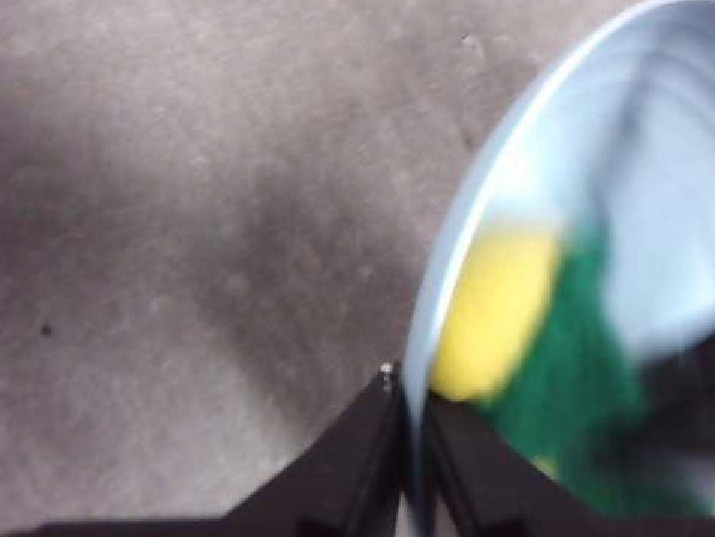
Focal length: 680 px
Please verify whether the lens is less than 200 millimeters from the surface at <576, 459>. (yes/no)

yes

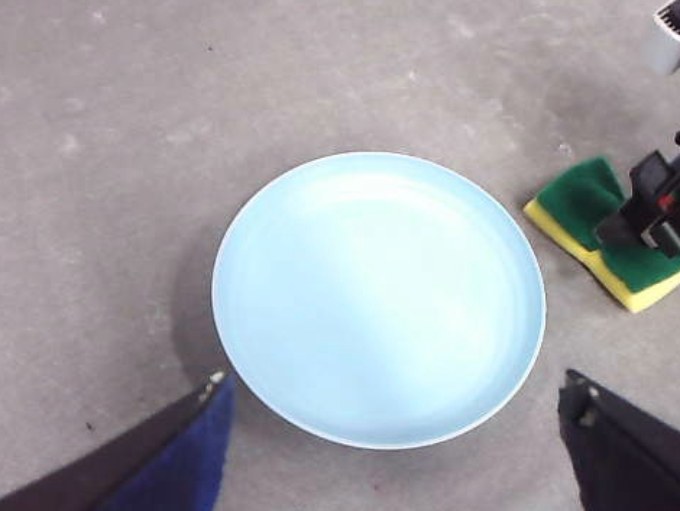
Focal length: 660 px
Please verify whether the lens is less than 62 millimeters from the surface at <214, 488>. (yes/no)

no

